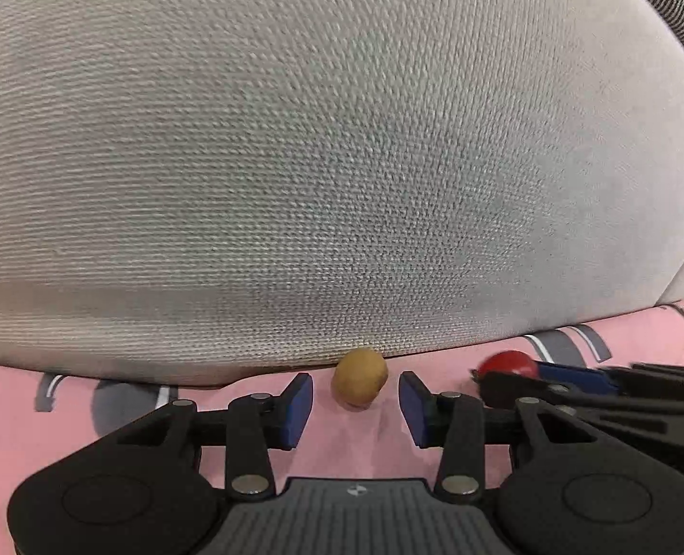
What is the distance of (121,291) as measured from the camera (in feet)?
0.410

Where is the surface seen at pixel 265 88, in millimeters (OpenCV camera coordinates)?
(-25, -61, 104)

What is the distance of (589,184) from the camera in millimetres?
168

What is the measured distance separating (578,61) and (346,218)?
0.474 ft

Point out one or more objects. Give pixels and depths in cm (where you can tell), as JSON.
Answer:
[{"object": "red tomato", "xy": [507, 364]}, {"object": "yellow-brown fruit", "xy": [359, 376], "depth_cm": 16.2}, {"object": "pink cloth", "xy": [28, 430]}, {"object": "cushion", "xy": [330, 167], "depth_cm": 12.5}]

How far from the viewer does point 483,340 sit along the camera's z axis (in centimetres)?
21.3

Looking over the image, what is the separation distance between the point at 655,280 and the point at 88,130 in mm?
462

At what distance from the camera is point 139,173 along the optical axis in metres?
0.105

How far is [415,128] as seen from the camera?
12.6 centimetres

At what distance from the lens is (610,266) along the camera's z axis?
222 millimetres

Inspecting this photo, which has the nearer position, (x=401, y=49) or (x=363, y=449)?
(x=401, y=49)

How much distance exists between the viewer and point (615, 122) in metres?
0.151

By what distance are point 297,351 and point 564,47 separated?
20.0 centimetres

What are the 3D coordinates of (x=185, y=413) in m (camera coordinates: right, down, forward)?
(-0.042, 0.036, 0.085)

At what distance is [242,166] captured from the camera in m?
0.116

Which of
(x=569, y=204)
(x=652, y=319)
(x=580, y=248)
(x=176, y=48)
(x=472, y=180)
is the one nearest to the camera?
(x=176, y=48)

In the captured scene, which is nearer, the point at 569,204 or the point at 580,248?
the point at 569,204

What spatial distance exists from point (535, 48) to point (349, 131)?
3.80 inches
